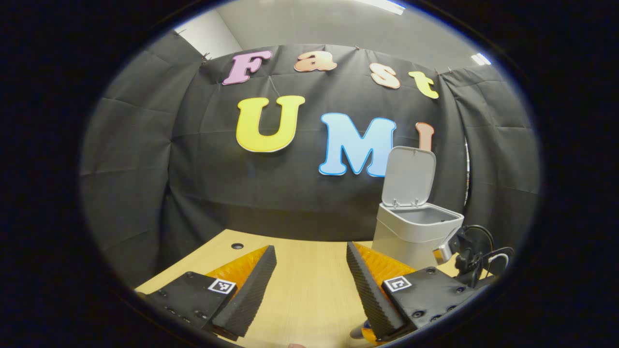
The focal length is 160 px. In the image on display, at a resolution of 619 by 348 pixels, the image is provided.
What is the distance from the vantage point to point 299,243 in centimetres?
68.7

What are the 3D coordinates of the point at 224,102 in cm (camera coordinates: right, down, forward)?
(-47.6, -49.2, 69.0)

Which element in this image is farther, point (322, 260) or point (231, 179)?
point (231, 179)

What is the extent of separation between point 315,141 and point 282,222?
1.510ft

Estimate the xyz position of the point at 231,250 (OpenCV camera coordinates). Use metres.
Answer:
(-0.331, 0.350, 0.543)

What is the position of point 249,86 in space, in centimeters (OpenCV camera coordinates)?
(-33.3, -59.1, 68.6)

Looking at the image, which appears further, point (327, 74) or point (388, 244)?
point (327, 74)

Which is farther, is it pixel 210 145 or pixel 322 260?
pixel 210 145

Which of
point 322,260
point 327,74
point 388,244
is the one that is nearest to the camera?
point 388,244

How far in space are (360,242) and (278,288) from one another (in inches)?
19.00

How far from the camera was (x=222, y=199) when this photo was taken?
28.02 inches

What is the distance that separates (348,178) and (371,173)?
11.3 centimetres

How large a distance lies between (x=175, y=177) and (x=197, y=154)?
0.248m

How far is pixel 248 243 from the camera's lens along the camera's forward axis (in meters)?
0.632

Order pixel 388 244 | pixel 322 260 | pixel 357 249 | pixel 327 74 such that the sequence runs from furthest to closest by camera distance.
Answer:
pixel 327 74 > pixel 322 260 > pixel 388 244 > pixel 357 249

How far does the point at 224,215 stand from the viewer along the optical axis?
0.718m

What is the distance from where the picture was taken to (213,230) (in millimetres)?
727

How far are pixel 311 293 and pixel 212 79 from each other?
137.1 cm

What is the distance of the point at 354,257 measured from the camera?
111 mm

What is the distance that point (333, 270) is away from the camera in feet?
1.527

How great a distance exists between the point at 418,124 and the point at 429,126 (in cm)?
10.2

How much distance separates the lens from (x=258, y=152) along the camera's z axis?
69.9 cm

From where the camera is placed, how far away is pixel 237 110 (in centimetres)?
69.3
